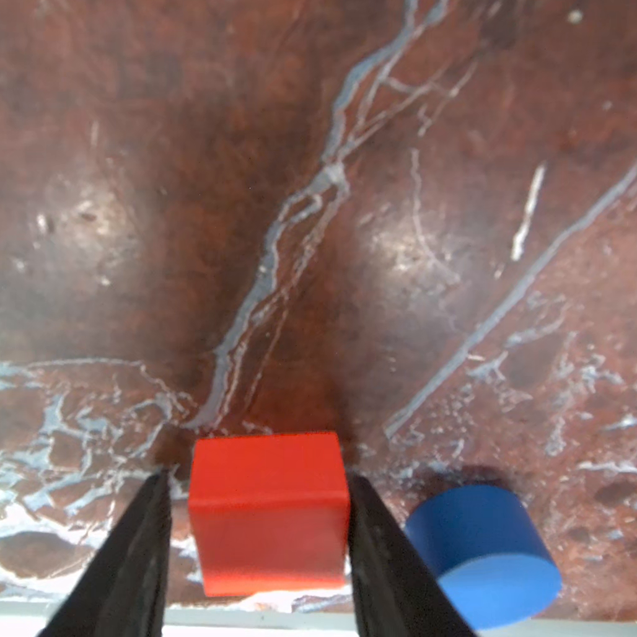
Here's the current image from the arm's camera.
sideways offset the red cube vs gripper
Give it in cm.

right by 0.2

